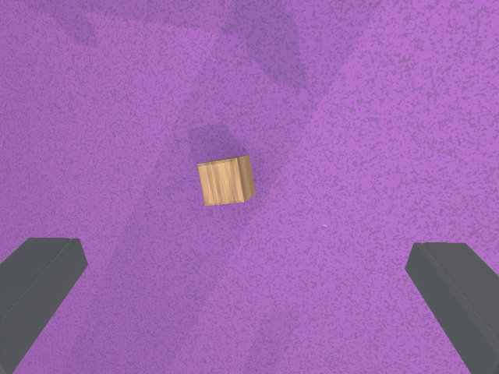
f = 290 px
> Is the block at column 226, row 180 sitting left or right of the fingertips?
Looks like left.
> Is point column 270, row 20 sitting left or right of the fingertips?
Looks like right.
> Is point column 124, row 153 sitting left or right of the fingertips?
Looks like left.
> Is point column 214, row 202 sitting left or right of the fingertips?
Looks like left.
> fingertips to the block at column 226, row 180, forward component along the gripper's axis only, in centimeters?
About 7.6 centimeters, forward only.
